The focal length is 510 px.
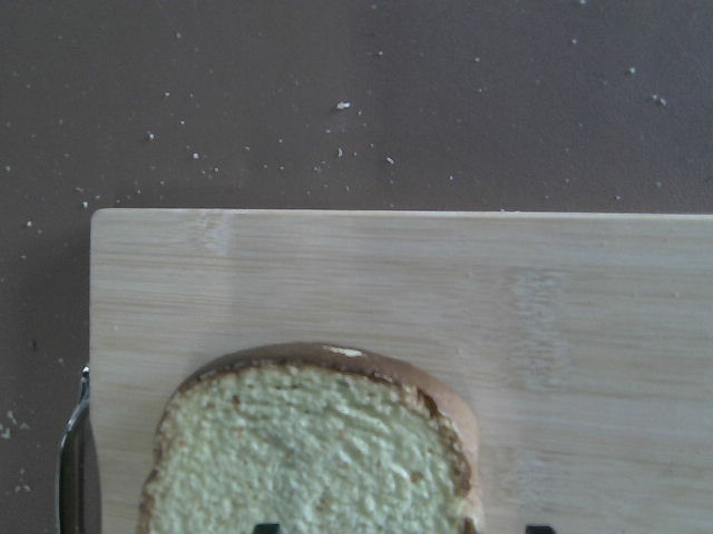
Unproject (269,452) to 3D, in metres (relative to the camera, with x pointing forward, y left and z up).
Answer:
(0.161, 0.028, -0.058)

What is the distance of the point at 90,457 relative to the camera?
213mm

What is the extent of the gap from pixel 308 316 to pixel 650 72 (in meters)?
0.137

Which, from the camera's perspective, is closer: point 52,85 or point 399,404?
point 399,404

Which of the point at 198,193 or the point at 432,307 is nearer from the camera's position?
the point at 432,307

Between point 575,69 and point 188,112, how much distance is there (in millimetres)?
142

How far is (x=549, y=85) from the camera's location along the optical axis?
0.564 ft

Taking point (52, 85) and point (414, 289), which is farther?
point (52, 85)

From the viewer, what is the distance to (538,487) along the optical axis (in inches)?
6.36

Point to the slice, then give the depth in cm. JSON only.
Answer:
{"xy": [313, 446], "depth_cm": 15.8}

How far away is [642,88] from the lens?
165 mm

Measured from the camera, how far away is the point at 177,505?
167 millimetres

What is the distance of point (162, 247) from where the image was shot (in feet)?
0.616

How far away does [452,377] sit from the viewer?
167 mm

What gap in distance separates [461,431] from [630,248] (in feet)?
0.242

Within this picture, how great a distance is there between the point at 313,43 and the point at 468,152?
0.070 metres

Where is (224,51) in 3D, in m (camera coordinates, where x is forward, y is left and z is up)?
(0.198, 0.051, 0.082)

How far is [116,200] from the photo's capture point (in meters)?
0.211
